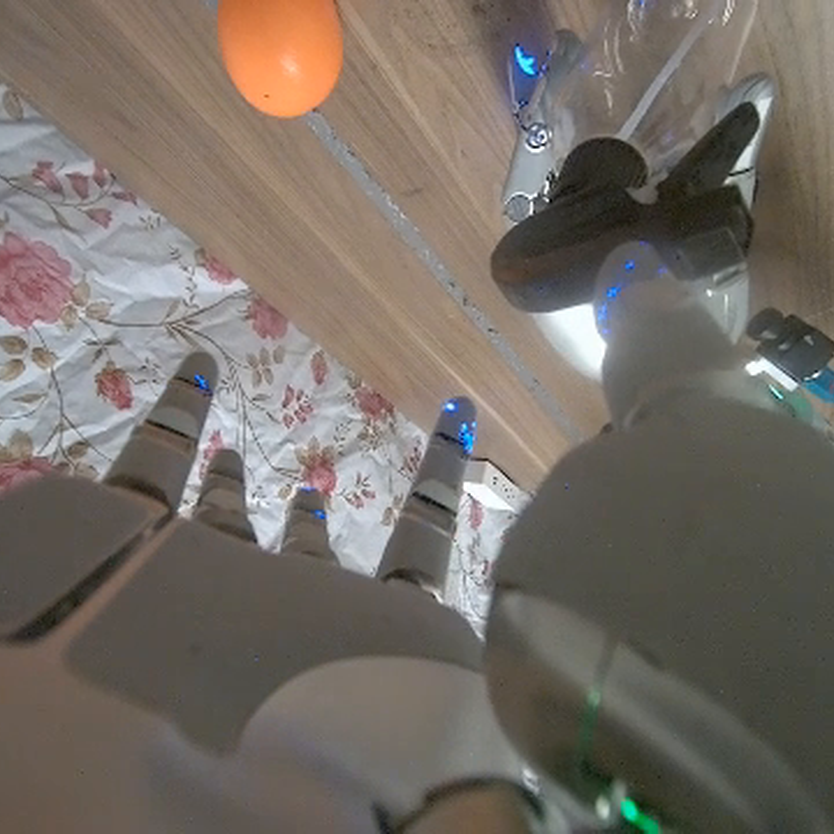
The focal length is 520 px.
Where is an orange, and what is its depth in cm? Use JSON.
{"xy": [281, 35], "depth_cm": 28.5}
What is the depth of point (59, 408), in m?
0.500
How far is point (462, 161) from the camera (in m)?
0.394
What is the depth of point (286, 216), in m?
0.508
